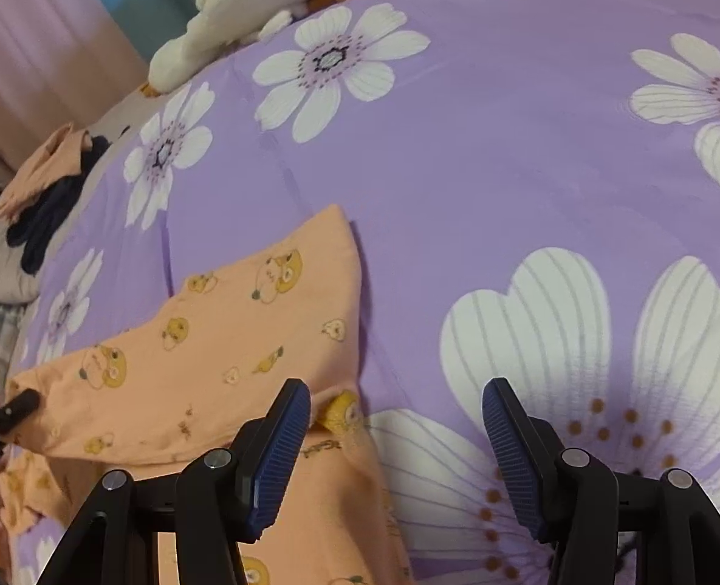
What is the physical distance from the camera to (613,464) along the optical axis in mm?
116

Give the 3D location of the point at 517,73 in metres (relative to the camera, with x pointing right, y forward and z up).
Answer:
(0.136, 0.274, 0.199)

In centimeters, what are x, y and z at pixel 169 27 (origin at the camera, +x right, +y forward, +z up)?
(-67.9, 92.4, 89.2)

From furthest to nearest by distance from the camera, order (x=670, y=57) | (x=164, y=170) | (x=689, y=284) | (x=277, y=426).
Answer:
(x=164, y=170)
(x=670, y=57)
(x=689, y=284)
(x=277, y=426)

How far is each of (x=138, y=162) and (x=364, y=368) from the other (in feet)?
1.864

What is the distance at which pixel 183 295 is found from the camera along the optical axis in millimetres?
297

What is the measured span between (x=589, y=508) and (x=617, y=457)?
9.1 centimetres

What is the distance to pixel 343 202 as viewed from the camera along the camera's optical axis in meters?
0.279

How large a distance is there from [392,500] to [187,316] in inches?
8.36

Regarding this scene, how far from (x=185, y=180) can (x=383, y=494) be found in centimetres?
44.5

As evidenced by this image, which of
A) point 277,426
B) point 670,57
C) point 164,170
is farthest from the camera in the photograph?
point 164,170

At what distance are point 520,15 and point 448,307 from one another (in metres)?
0.387

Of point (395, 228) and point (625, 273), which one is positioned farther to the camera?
point (395, 228)

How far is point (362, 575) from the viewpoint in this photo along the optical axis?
135 mm

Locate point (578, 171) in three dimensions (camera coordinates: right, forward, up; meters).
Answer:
(0.135, 0.198, 0.077)

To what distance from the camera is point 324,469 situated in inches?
6.66

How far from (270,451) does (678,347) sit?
17.0 cm

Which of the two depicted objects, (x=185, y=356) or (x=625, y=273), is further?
(x=185, y=356)

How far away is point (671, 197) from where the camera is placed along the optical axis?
0.157 metres

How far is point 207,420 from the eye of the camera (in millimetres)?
216

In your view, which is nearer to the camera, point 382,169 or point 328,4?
point 382,169

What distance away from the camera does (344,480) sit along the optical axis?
16.2 centimetres

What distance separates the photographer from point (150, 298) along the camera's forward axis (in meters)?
0.351
